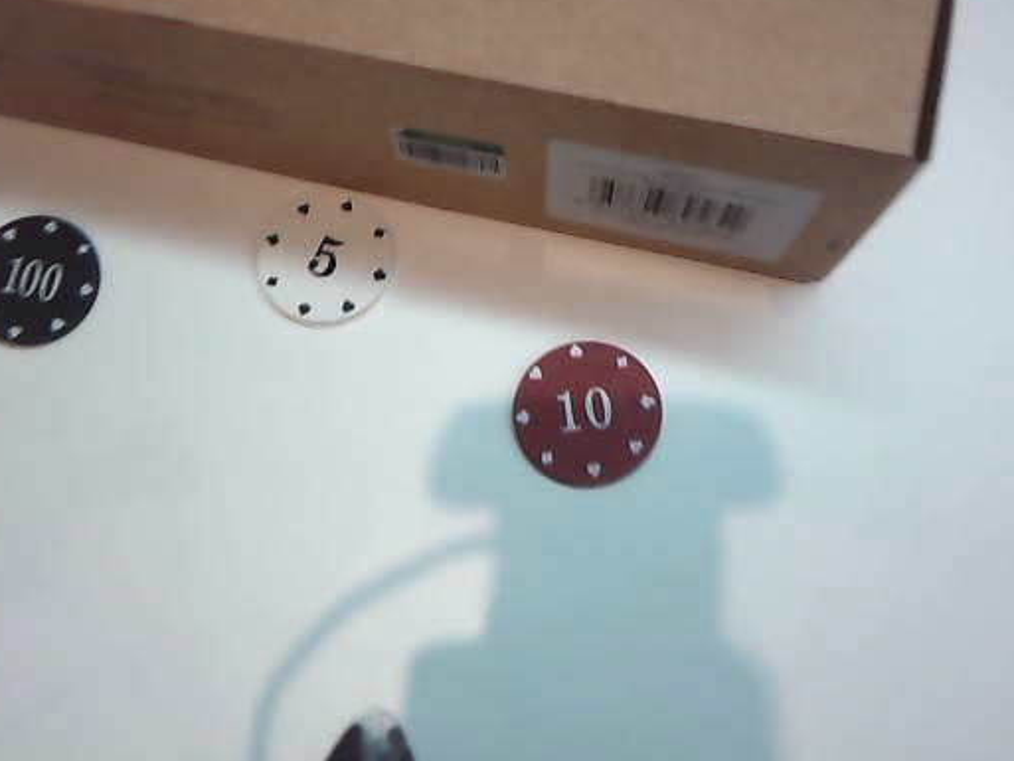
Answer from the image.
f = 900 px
(1) Say the depth of the black chip @ (34,281).
A) 25.5 cm B) 13.3 cm
Solution: A
(2) To grasp the red chip @ (586,412), what opening width is needed?
A) 5.6 cm B) 8.0 cm C) 2.8 cm D) 4.0 cm
Solution: D
(3) Estimate how far from the lens the rectangular box is.
A) 13.3 cm B) 18.8 cm C) 26.5 cm D) 9.5 cm
Solution: B
(4) Estimate depth: the red chip @ (586,412).
A) 13.0 cm B) 23.6 cm
Solution: B
